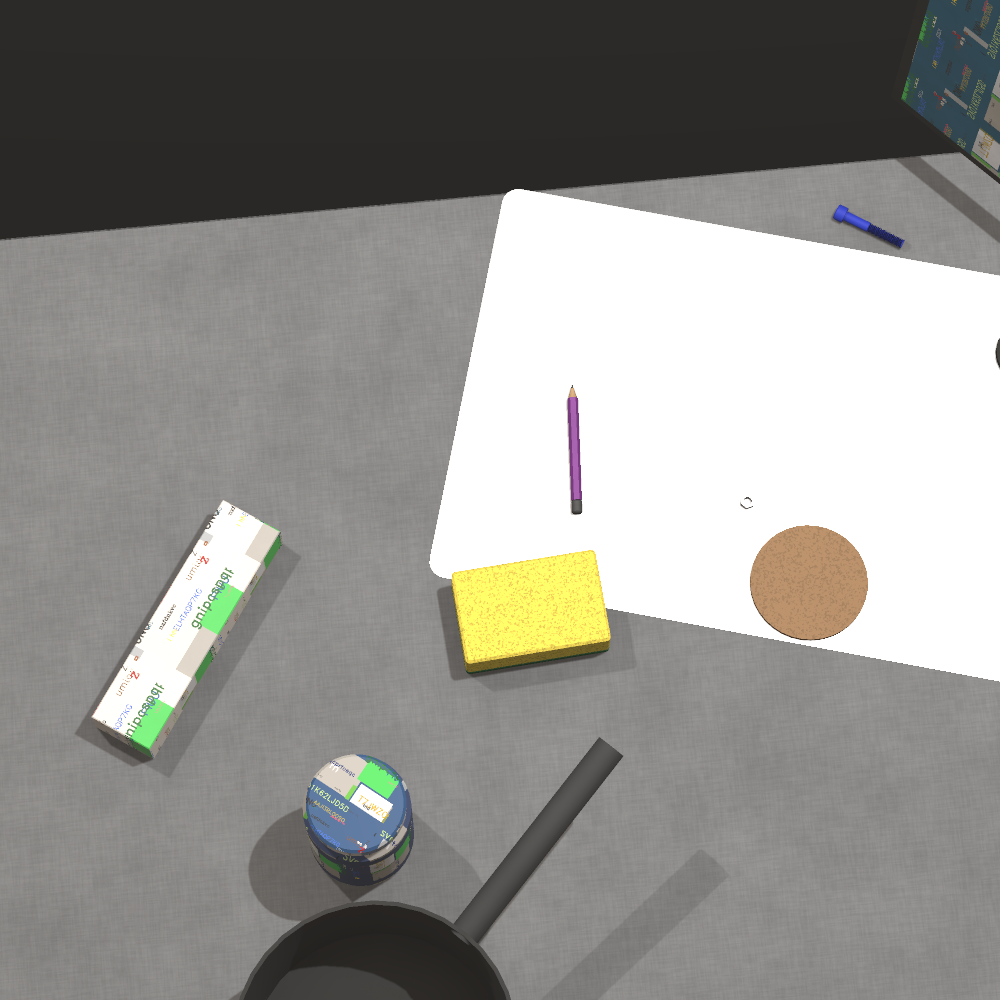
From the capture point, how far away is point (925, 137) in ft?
12.031

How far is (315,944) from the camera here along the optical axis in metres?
2.717

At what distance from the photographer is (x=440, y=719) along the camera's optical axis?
109.83 inches

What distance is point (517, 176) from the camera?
366.1 cm

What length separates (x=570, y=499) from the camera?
283.5 centimetres

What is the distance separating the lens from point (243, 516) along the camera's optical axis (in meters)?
2.794

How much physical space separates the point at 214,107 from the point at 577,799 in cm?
101.2

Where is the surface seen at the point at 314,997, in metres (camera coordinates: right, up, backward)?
(-0.135, -0.363, -2.730)

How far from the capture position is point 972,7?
2.580 m

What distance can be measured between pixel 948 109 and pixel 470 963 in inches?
28.21

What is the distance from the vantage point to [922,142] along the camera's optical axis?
368.0 centimetres

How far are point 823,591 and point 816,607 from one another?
14mm

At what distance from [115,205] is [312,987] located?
3.704 ft

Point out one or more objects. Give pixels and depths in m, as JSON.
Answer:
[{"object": "pencil", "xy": [574, 452], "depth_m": 2.837}, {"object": "bolt", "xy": [866, 226], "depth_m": 2.884}]

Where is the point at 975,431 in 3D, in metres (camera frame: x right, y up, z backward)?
(0.362, 0.052, -2.850)
